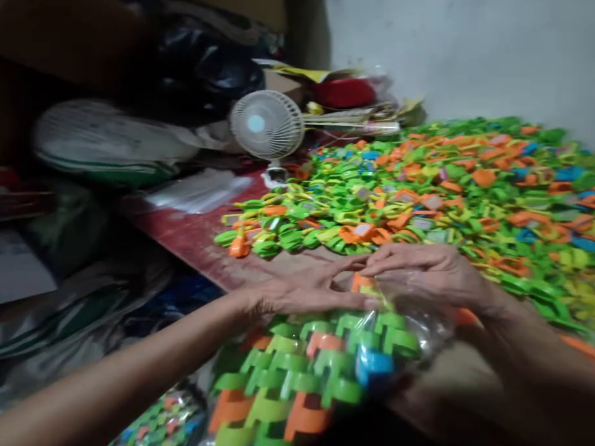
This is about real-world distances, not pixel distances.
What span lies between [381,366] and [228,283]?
33.2 centimetres

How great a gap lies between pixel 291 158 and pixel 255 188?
29.2cm

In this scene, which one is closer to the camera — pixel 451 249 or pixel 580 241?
pixel 451 249

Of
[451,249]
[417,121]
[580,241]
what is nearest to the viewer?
[451,249]

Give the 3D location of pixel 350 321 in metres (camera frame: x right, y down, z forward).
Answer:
(0.057, 0.138, 0.207)

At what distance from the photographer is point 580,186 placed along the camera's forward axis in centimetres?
36.7

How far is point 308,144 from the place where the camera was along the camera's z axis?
38.96 inches

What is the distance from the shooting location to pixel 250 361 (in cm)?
22.0

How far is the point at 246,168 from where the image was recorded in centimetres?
82.6

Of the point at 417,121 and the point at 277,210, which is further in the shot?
the point at 417,121

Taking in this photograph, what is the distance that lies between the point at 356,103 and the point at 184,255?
3.680ft

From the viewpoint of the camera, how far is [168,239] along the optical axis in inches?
22.52

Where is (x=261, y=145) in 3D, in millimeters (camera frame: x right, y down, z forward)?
(-92, -291, 616)

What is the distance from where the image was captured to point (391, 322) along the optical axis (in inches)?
7.31

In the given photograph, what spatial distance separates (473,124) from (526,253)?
722 millimetres

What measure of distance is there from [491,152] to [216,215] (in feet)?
2.504

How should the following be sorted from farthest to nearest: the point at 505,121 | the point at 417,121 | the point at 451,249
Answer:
1. the point at 417,121
2. the point at 505,121
3. the point at 451,249

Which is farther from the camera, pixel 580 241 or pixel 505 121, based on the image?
pixel 505 121

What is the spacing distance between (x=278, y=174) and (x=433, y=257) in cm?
71.5

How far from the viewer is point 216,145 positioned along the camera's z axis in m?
0.749

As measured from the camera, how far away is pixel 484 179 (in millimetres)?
420

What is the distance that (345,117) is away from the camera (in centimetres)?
80.5

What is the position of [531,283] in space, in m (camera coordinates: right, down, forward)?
(0.426, 0.147, 0.297)
